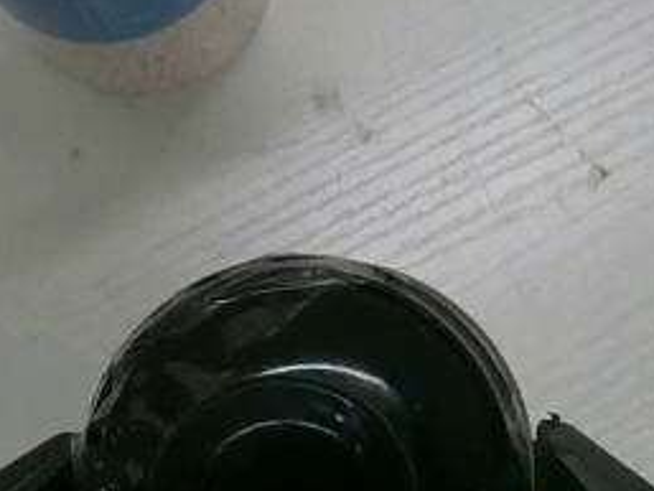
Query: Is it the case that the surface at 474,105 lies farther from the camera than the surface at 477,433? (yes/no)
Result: yes
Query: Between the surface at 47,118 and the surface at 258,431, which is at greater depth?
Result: surface at 47,118
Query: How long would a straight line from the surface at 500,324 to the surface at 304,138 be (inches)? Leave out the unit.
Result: 2.5
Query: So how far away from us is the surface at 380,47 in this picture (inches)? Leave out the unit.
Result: 9.5
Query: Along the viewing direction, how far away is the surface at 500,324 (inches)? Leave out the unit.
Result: 9.1
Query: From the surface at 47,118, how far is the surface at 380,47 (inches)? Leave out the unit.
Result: 3.2
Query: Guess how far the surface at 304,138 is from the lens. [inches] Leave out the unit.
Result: 9.4
